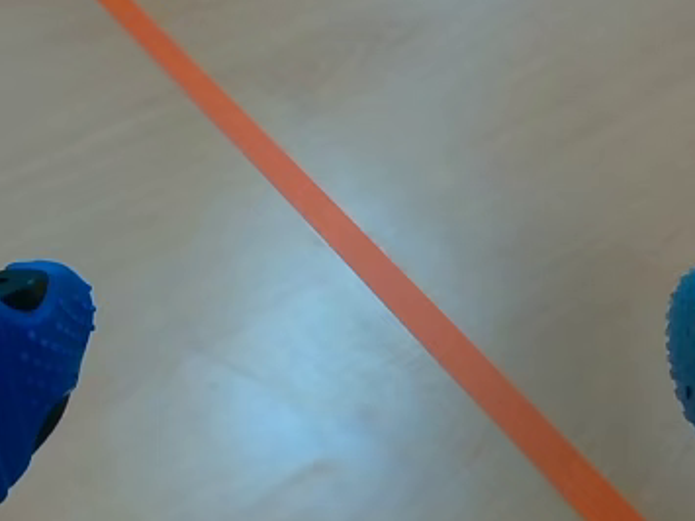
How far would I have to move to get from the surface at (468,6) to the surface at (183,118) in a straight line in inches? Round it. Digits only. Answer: 9
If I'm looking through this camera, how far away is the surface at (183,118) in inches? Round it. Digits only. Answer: 18
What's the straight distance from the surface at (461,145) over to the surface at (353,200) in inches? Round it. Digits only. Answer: 3
